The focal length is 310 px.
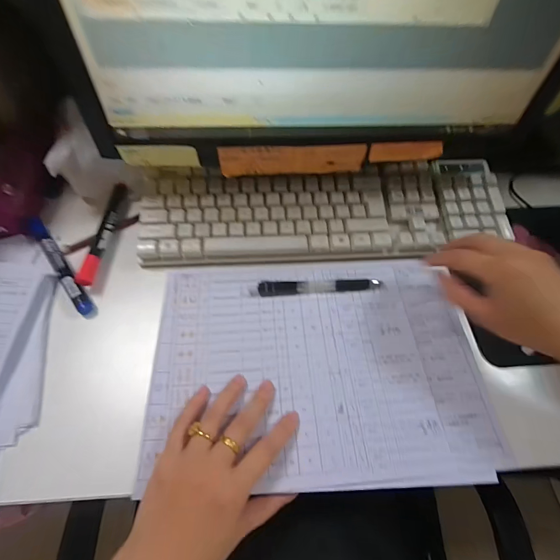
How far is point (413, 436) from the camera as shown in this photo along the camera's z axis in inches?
10.77

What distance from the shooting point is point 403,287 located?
34.9cm

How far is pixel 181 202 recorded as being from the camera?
358 millimetres

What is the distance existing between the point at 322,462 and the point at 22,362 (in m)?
0.29

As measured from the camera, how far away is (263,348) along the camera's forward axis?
31.0 centimetres

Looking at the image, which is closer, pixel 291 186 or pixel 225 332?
pixel 225 332

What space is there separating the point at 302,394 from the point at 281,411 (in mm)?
25

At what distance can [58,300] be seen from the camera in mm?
328

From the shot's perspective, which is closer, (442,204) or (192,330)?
(192,330)

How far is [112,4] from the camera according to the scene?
0.23 m

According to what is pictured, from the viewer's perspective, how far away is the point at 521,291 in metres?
0.25

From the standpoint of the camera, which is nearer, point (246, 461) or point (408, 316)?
point (246, 461)

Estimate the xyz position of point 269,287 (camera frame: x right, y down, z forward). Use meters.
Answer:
(-0.012, 0.008, 0.333)

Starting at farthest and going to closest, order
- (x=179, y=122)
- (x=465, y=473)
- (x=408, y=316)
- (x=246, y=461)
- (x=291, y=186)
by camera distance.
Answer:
(x=291, y=186), (x=408, y=316), (x=179, y=122), (x=465, y=473), (x=246, y=461)

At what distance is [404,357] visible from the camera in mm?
310

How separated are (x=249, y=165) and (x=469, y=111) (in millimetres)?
227

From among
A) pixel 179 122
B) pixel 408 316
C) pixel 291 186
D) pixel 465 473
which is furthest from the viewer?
pixel 291 186

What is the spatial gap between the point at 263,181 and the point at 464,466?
1.127 feet

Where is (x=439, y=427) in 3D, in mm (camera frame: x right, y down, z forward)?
(142, 131, 278)

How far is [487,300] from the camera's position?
0.27 meters

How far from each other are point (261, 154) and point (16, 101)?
0.957 feet

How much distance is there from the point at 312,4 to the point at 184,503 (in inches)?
14.63

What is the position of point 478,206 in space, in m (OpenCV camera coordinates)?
(0.237, -0.088, 0.370)
